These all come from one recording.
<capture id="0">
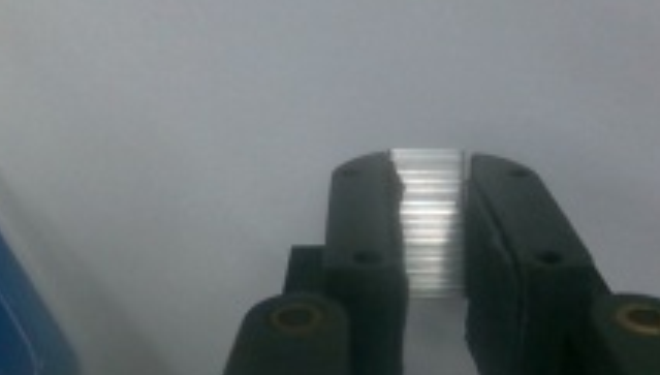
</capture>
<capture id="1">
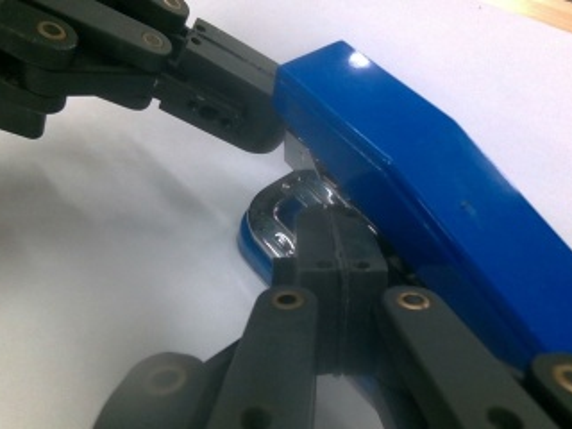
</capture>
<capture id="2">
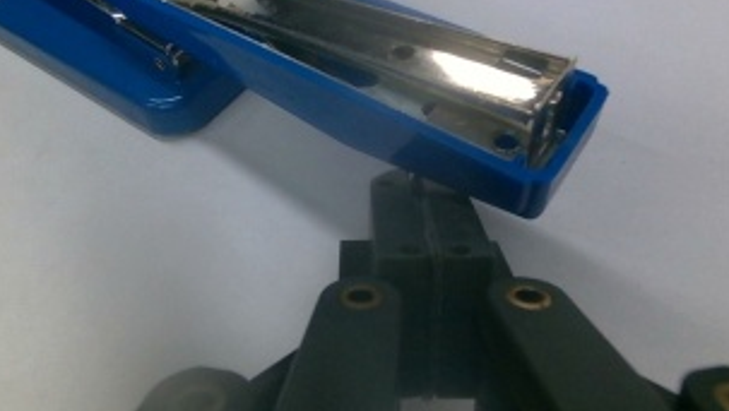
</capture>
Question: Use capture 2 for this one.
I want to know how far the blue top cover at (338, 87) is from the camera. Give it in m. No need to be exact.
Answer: around 0.09 metres

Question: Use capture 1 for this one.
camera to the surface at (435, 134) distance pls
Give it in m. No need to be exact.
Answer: around 0.08 metres

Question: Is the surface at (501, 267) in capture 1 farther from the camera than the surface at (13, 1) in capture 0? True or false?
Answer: false

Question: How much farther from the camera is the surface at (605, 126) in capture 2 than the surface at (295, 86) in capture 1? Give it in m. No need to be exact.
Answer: 0.04 metres

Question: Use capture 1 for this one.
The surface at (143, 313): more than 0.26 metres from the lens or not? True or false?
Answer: false

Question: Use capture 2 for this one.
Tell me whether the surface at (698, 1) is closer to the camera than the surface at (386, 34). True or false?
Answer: false

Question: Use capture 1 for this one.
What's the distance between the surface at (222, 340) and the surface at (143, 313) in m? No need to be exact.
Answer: around 0.03 metres

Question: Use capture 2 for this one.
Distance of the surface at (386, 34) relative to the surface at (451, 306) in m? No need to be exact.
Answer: around 0.05 metres

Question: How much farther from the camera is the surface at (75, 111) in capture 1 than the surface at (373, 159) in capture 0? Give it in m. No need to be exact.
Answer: 0.09 metres

